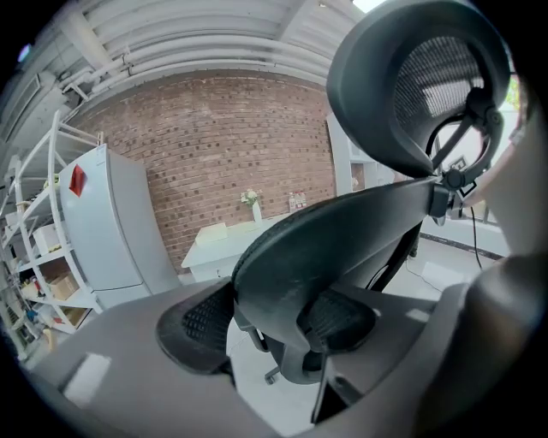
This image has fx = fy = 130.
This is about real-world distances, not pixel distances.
How far is it from pixel (336, 141) over to pixel (240, 124)? Use a full sentence.
Between pixel (336, 141) and pixel (240, 124), the distance is 1.20 metres.
Pixel (336, 141) — depth? Use a full sentence.
The range from the camera to pixel (336, 141) is 1.45 metres.
I want to know how far pixel (335, 174) is from the camera. Use a full sentence.
The distance between the lens and pixel (335, 174) is 1.66 metres.
Let me know how far beyond pixel (282, 157) pixel (376, 173) sits along the viewing direction. Use a full sentence.
The extra depth of pixel (376, 173) over pixel (282, 157) is 0.29 metres.
Which of pixel (240, 124) and pixel (301, 149) is at the front, depth-wise? Use a full sentence.
Pixel (240, 124) and pixel (301, 149) differ in depth, and the closer of them is pixel (240, 124).
How far off is pixel (273, 100) from whoever took this picture? Use a full sentence.
The depth at pixel (273, 100) is 1.22 metres.
